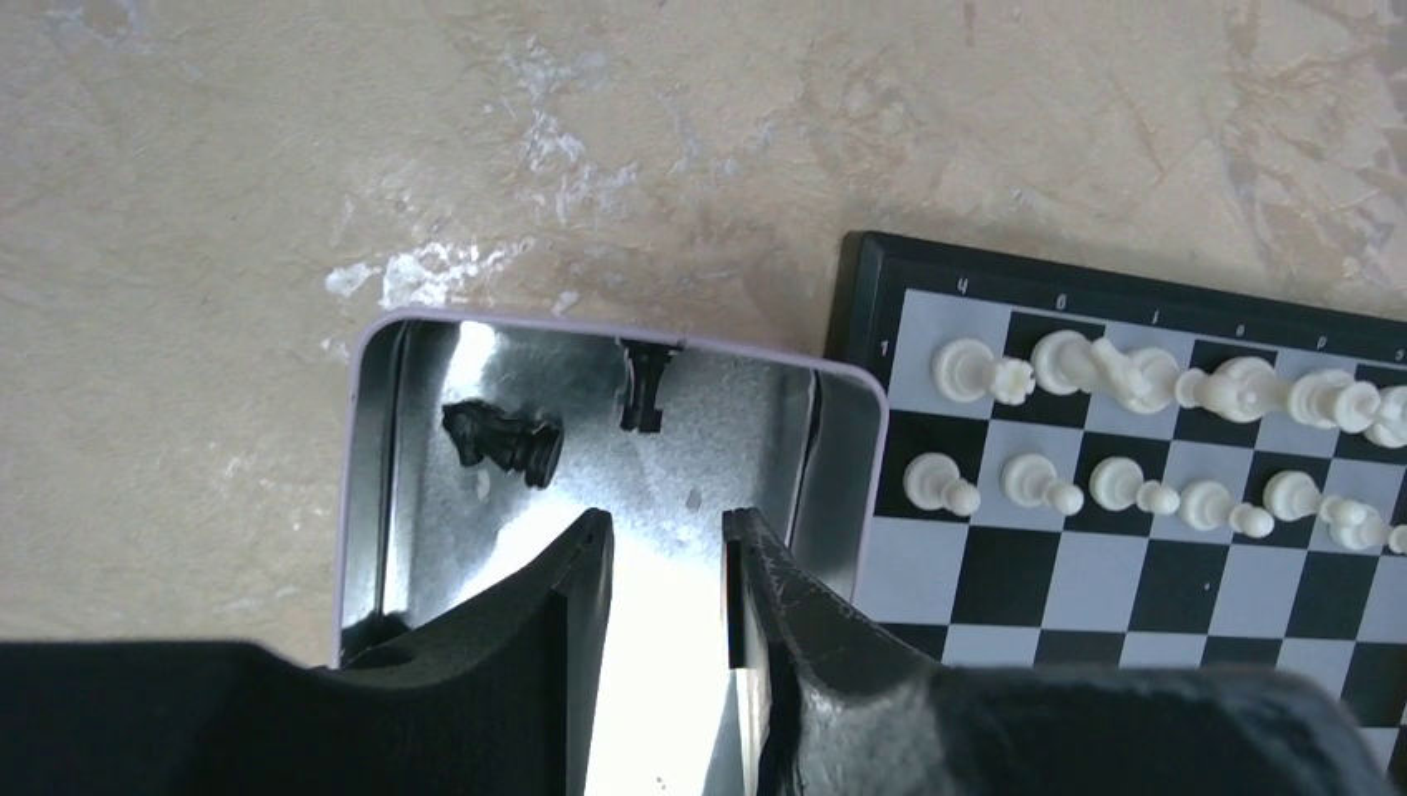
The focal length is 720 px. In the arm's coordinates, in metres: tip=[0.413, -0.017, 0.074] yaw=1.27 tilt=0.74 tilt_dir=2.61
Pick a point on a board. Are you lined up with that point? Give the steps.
Board: pixel (1012, 587)
Going straight down, the gripper lands at: (645, 469)
Error right in the image ≈ 0.110 m
Error up in the image ≈ -0.037 m
Image right, in the arm's axes = (cos(yaw), sin(yaw)) = (cos(1.27), sin(1.27)) = (0.296, 0.955)
Image up, in the arm's axes = (-sin(yaw), cos(yaw)) = (-0.955, 0.296)
Move = error right × image right + error up × image up = 0.110 × (0.296, 0.955) + (-0.037) × (-0.955, 0.296) = (0.068, 0.094) m
Goal = tip + move = (0.413, -0.017) + (0.068, 0.094) = (0.481, 0.077) m
Length of the move = √(0.068² + 0.094²) = 0.116 m
Lined up (within 0.02 m)? 0.116 ≥ 0.02, so no
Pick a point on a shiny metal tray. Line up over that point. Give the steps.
Shiny metal tray: pixel (769, 440)
Going straight down, the gripper lands at: (645, 469)
Error right in the image ≈ 0.036 m
Error up in the image ≈ 0.008 m
Image right, in the arm's axes = (cos(yaw), sin(yaw)) = (cos(1.27), sin(1.27)) = (0.296, 0.955)
Image up, in the arm's axes = (-sin(yaw), cos(yaw)) = (-0.955, 0.296)
Move = error right × image right + error up × image up = 0.036 × (0.296, 0.955) + 0.008 × (-0.955, 0.296) = (0.003, 0.037) m
Goal = tip + move = (0.413, -0.017) + (0.003, 0.037) = (0.416, 0.020) m
Length of the move = √(0.003² + 0.037²) = 0.037 m
Lined up already (within 0.02 m)? 0.037 ≥ 0.02, so no
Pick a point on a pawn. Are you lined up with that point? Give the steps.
Pawn: pixel (934, 488)
Going straight down, the gripper lands at: (645, 469)
Error right in the image ≈ 0.077 m
Error up in the image ≈ -0.003 m
Image right, in the arm's axes = (cos(yaw), sin(yaw)) = (cos(1.27), sin(1.27)) = (0.296, 0.955)
Image up, in the arm's axes = (-sin(yaw), cos(yaw)) = (-0.955, 0.296)
Move = error right × image right + error up × image up = 0.077 × (0.296, 0.955) + (-0.003) × (-0.955, 0.296) = (0.026, 0.073) m
Goal = tip + move = (0.413, -0.017) + (0.026, 0.073) = (0.439, 0.056) m
Length of the move = √(0.026² + 0.073²) = 0.077 m
Lined up (within 0.02 m)? 0.077 ≥ 0.02, so no
